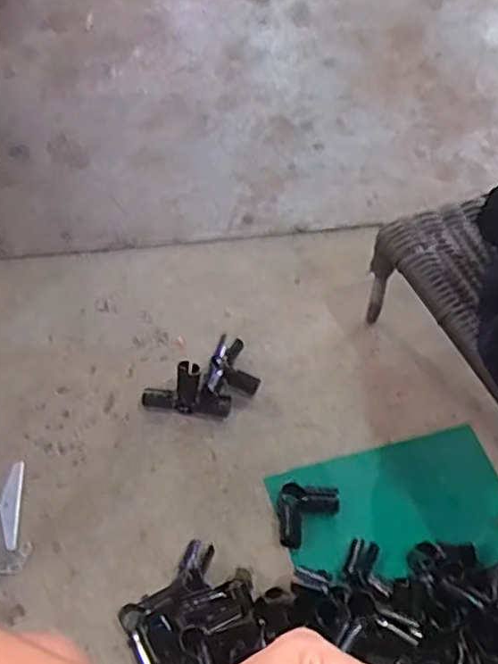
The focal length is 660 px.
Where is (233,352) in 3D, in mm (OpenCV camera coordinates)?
(-25, 34, 1013)

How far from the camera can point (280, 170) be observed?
4.213 ft

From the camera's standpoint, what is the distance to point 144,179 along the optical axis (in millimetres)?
1253

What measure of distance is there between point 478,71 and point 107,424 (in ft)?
3.634

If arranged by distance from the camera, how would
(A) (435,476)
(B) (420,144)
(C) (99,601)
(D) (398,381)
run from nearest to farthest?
(C) (99,601)
(A) (435,476)
(D) (398,381)
(B) (420,144)

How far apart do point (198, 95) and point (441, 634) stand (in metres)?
1.104

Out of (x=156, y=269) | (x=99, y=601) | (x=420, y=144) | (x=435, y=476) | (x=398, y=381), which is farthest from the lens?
(x=420, y=144)

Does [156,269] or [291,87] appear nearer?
[156,269]

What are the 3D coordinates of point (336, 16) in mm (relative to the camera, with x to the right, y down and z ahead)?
(198, -717, 1583)

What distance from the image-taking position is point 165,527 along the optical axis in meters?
0.856

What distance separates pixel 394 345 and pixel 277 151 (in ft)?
1.587

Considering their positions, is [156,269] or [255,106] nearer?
[156,269]

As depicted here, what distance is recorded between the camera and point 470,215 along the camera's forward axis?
95.8 centimetres

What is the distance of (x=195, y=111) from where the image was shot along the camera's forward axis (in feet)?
4.442

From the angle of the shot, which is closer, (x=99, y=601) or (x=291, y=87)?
(x=99, y=601)

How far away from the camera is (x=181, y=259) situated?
3.815 ft

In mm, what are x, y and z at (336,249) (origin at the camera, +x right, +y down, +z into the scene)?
(152, -142, 1183)

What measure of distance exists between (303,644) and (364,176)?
108.1 centimetres

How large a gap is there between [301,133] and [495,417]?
27.20 inches

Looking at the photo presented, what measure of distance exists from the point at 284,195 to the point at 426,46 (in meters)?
0.556

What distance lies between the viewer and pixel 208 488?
895 millimetres

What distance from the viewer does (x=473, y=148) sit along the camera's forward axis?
1.349 meters

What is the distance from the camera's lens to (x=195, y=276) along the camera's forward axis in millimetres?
1133
